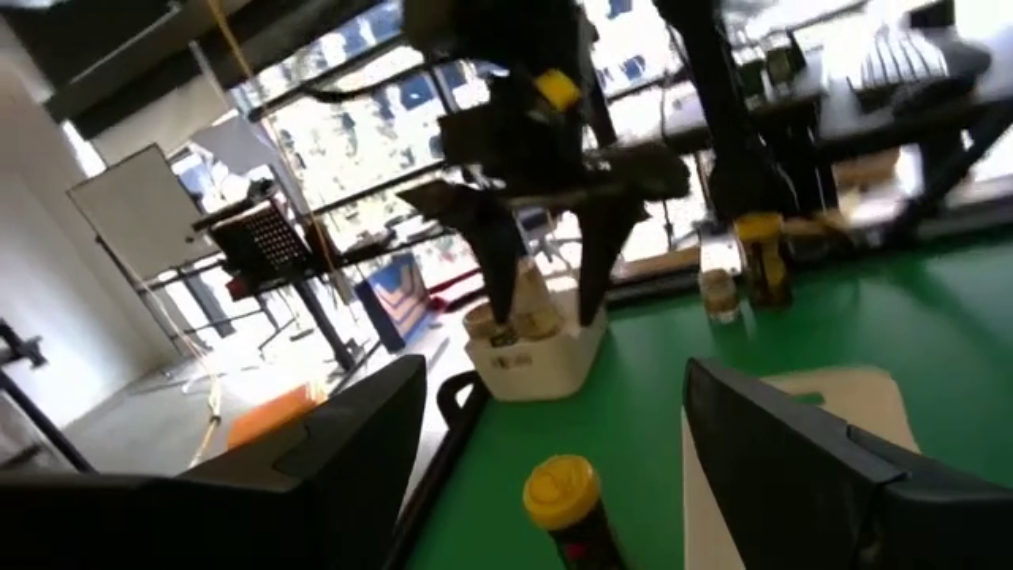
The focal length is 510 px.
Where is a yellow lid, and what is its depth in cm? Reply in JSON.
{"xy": [564, 485], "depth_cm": 32.3}
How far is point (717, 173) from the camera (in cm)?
61.6
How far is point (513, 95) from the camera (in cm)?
26.7
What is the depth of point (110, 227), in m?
2.594
